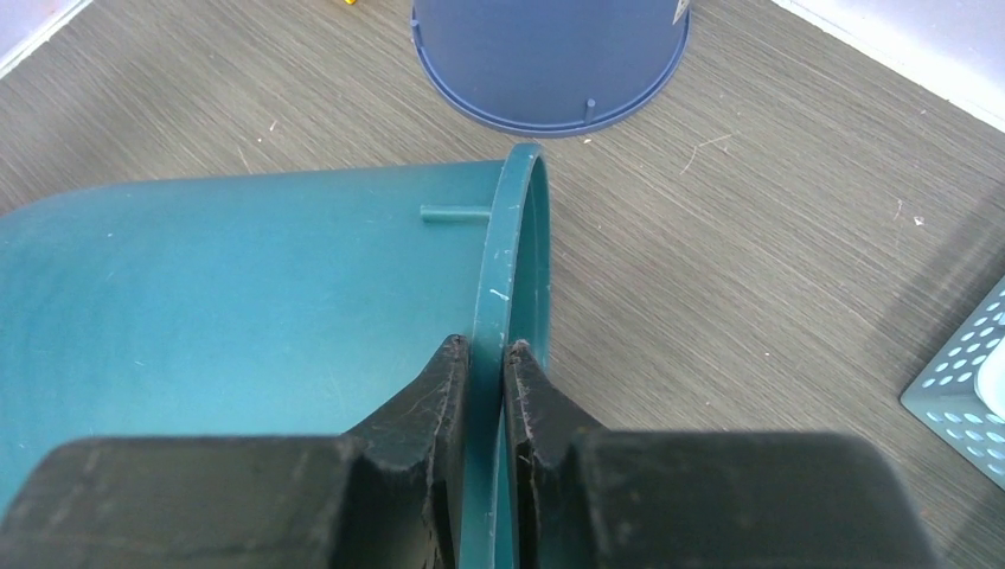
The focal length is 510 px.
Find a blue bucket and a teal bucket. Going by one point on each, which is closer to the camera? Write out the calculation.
Blue bucket: pixel (545, 68), depth ≈ 35.7 cm
Teal bucket: pixel (228, 305), depth ≈ 16.7 cm
Comparison: 16.7 < 35.7
Answer: teal bucket
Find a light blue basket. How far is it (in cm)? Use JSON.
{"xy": [940, 397], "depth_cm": 31.4}
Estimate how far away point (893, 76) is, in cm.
42.0
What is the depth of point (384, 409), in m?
0.094
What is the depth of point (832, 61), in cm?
42.7
